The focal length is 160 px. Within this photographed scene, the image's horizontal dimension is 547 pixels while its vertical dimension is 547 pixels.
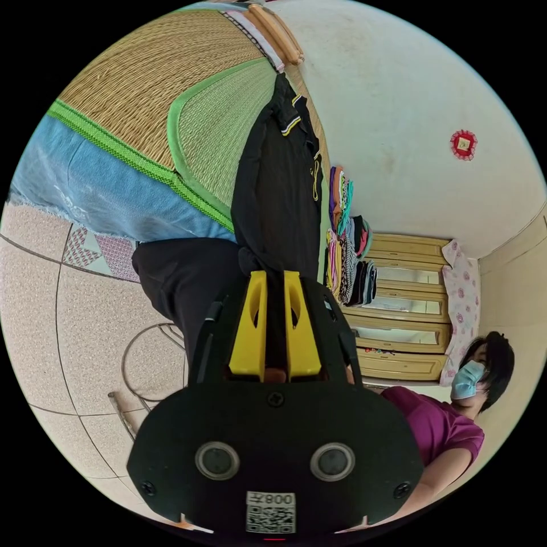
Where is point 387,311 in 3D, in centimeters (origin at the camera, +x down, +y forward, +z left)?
(48.6, 190.7, -157.9)

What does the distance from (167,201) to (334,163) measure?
5.231 ft

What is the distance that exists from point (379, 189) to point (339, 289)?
1289mm

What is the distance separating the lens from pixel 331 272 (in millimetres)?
1063

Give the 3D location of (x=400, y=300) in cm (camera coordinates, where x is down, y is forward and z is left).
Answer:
(33.6, 186.3, -178.7)

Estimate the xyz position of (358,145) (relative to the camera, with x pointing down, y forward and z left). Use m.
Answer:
(-1.105, 0.956, -0.692)

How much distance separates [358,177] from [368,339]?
2.003 meters

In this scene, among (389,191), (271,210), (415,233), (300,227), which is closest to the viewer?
(271,210)

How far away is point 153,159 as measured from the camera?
0.115 meters

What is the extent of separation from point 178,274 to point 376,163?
172.4 centimetres

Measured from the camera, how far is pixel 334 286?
1.036m

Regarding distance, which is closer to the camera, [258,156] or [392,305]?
[258,156]

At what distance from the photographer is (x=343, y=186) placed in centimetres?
119.8

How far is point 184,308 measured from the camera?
0.218m

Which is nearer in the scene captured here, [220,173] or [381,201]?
[220,173]

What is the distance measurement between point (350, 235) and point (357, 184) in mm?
611

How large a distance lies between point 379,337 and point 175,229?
251.5 centimetres

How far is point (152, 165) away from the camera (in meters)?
0.117

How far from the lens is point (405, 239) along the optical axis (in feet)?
6.249

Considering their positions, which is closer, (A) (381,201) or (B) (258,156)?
(B) (258,156)

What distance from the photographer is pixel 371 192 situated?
145.0cm

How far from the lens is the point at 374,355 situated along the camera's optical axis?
1.785 metres

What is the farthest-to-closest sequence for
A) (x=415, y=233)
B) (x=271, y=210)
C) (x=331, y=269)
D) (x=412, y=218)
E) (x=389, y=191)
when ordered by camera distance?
(x=415, y=233) → (x=412, y=218) → (x=389, y=191) → (x=331, y=269) → (x=271, y=210)
